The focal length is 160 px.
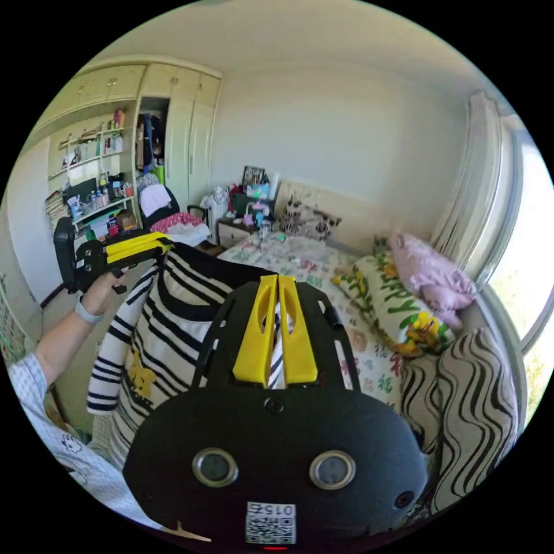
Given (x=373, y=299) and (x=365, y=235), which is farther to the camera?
(x=365, y=235)

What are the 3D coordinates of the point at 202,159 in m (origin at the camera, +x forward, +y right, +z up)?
(1.886, -1.168, 1.844)

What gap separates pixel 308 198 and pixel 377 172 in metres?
0.828

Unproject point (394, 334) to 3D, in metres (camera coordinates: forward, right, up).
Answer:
(0.721, 0.629, -0.293)

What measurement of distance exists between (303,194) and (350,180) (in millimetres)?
553

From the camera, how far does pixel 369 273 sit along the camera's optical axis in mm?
1077

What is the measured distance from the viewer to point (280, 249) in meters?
1.484

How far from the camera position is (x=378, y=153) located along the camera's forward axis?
1158 mm

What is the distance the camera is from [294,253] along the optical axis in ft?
4.800

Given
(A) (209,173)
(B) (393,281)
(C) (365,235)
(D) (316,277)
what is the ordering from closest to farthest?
1. (B) (393,281)
2. (D) (316,277)
3. (C) (365,235)
4. (A) (209,173)

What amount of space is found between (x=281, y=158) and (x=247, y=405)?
86.93 inches

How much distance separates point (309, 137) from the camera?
1382mm

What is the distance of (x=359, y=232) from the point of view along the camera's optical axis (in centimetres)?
160.6

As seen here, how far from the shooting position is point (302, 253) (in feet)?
4.778

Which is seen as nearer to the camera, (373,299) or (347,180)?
(373,299)

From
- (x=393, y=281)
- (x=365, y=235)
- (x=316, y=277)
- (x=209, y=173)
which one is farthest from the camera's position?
(x=209, y=173)

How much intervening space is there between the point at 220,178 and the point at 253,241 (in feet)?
4.763

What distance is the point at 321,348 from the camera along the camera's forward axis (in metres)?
0.068

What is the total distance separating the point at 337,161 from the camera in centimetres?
140.0

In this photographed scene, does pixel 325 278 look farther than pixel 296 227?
No

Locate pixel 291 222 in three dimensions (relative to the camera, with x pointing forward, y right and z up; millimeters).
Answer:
(1633, 132, 618)

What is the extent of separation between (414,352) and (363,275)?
643 mm

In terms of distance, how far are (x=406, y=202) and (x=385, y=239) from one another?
49.3 cm
